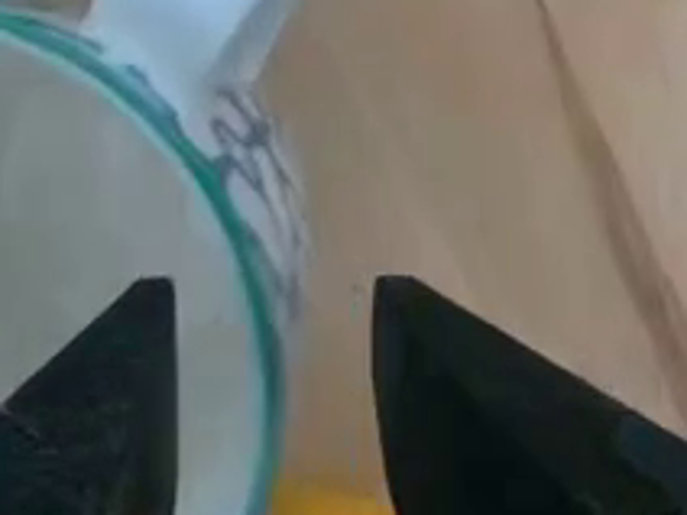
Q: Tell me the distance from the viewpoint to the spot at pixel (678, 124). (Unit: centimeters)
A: 35.1 cm.
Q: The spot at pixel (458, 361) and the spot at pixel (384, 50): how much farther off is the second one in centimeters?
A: 26.2 cm.
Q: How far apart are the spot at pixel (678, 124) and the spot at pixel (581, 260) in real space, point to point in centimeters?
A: 5.3 cm.
